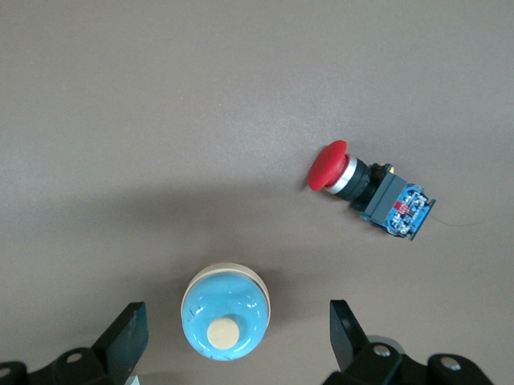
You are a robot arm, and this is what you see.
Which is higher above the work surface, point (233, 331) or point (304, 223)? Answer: point (233, 331)
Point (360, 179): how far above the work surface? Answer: roughly 1.2 inches
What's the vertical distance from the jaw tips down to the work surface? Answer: roughly 2.5 inches
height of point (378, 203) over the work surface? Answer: roughly 1.2 inches
